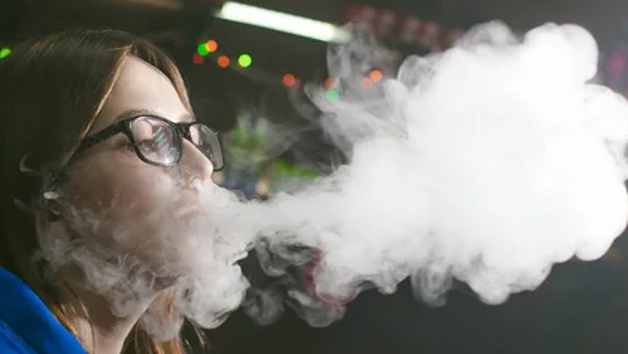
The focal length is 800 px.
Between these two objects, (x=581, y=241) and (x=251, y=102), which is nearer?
(x=581, y=241)

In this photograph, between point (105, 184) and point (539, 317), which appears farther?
point (539, 317)

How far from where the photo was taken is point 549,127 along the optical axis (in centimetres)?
168

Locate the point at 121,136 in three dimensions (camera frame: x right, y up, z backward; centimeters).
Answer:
(-26, 5, -108)

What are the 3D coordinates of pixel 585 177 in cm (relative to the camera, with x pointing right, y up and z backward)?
(55, 0, -164)

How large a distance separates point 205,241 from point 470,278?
949mm

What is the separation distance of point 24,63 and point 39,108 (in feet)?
0.27

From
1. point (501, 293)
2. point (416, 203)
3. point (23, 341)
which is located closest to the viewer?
point (23, 341)

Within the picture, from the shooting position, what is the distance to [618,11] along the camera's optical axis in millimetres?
4508

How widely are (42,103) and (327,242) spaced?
2.29ft

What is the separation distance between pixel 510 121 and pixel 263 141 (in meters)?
1.86

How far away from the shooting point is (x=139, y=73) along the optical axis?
1.16 m

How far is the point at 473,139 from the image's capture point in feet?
5.56

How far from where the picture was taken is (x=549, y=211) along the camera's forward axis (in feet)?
5.39

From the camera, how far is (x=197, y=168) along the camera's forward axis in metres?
1.14

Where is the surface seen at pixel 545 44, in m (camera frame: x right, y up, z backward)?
(0.53, 0.30, -1.85)

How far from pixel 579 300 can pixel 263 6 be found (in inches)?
84.2

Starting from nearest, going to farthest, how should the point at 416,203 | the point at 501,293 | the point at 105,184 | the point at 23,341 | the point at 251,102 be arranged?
the point at 23,341, the point at 105,184, the point at 416,203, the point at 501,293, the point at 251,102

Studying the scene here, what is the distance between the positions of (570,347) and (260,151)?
1.91m

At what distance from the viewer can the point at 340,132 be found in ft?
6.11

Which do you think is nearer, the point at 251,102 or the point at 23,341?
the point at 23,341

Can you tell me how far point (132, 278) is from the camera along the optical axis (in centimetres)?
107

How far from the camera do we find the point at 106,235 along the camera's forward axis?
1.05 metres
